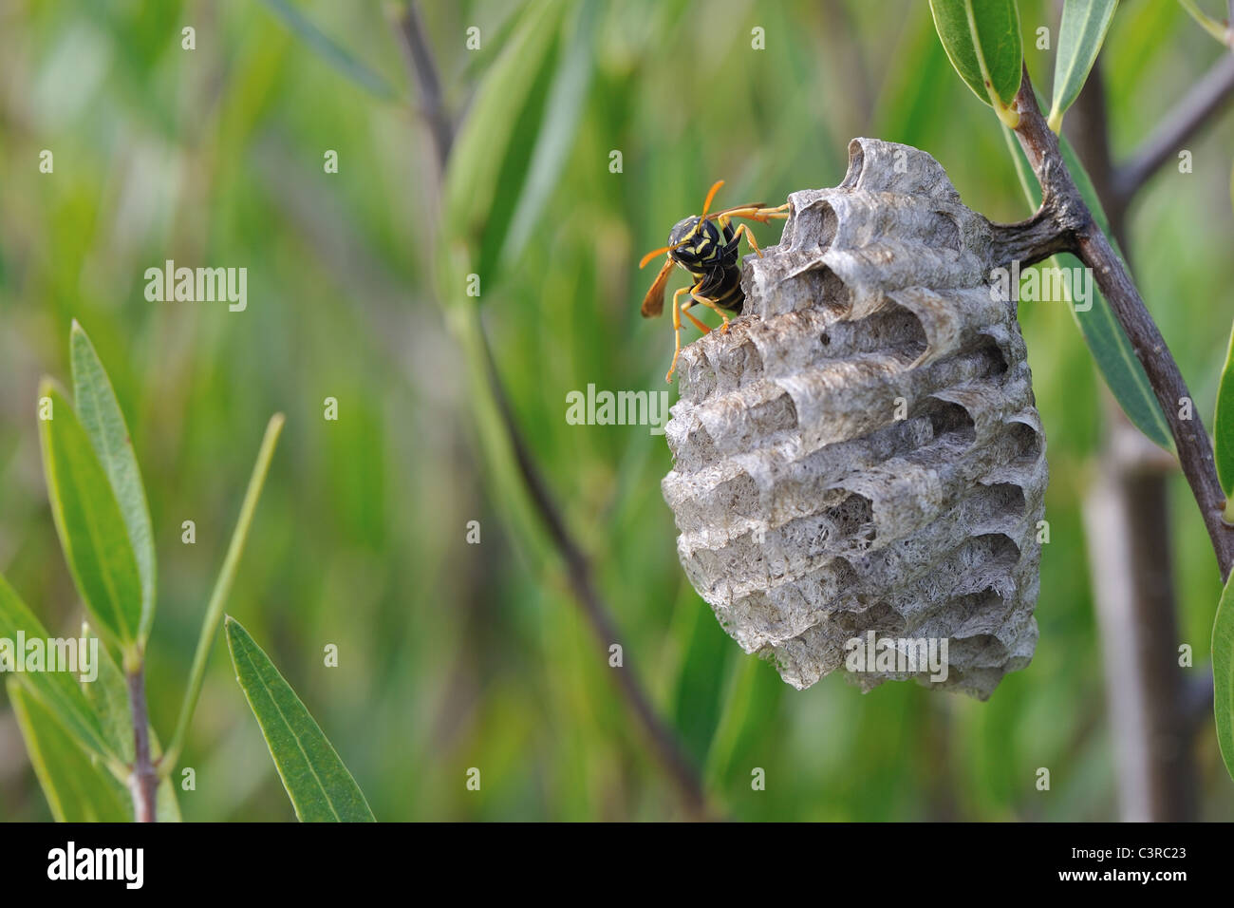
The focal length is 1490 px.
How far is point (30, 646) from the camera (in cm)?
7.6
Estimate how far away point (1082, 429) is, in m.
0.119
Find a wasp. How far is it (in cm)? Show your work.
Position in the image: (704, 264)
Edge pixels: (665, 381), (741, 205)
Span in the image = sqrt((741 - 665)^2 + (381 - 205)^2) = 192 px
Actual span: about 1.1 cm
Depth = focal length * actual span / span in the image = 1490 * 1.1 / 192 = 8.5 cm
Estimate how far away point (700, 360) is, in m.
0.081
